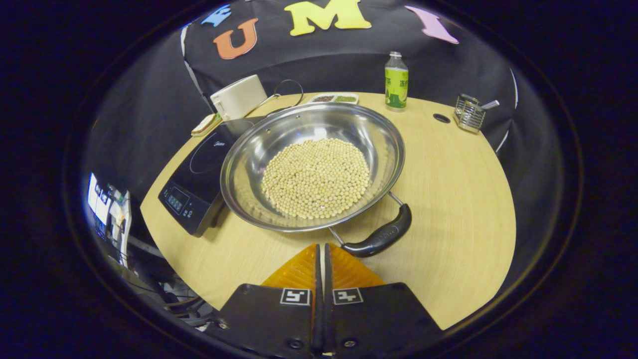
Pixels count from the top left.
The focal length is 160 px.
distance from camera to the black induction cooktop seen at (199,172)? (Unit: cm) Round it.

28

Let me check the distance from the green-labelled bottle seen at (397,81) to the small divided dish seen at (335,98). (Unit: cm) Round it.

22

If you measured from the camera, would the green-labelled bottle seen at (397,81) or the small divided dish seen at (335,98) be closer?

green-labelled bottle

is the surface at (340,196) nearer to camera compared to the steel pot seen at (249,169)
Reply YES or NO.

YES

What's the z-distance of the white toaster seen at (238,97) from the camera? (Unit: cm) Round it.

45

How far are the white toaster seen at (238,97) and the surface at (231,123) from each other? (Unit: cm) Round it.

16

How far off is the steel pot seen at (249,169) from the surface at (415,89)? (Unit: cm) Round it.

71

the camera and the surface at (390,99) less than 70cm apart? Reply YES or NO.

YES

